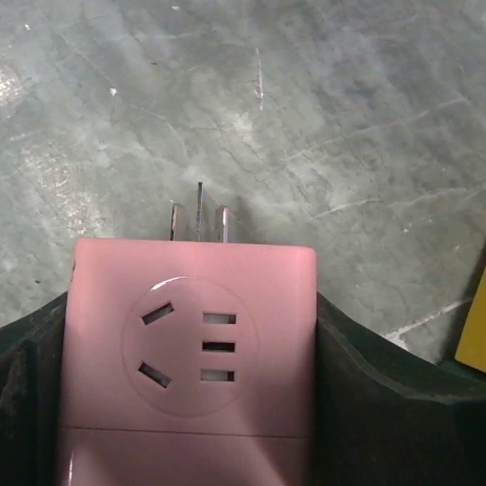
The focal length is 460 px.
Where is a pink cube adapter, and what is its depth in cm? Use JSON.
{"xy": [187, 388], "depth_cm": 9.9}
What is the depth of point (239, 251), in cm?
10.4
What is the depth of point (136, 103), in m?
0.161
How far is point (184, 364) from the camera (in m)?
0.100
